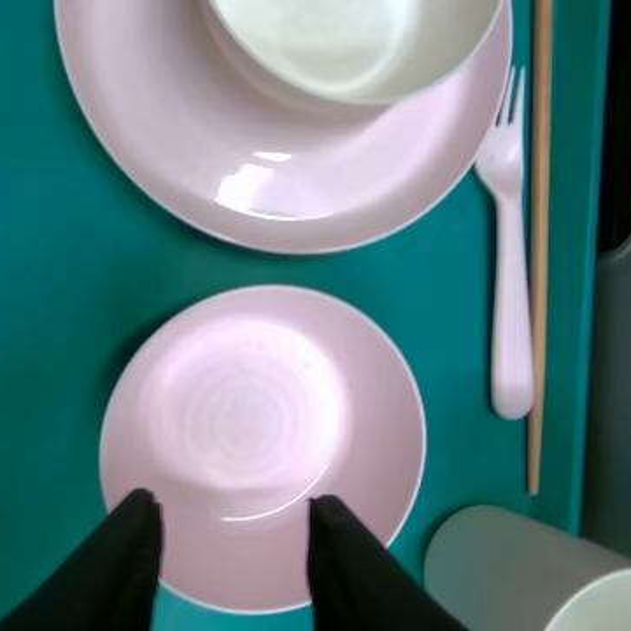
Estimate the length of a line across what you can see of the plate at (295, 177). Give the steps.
True span ≈ 16.3 cm
Edge pixels: (92, 125), (486, 129)
Apparent span = √((486 - 92)² + (129 - 125)²) = 394 px
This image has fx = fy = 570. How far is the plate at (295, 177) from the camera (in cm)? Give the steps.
Distance = focal length · true span / apparent span = 570 · 16.3 / 394 = 23.6 cm
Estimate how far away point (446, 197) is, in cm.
26.0
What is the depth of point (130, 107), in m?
0.225
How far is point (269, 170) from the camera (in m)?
0.239
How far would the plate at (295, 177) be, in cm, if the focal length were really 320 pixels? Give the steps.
Distance = focal length · true span / apparent span = 320 · 16.3 / 394 = 13.2 cm
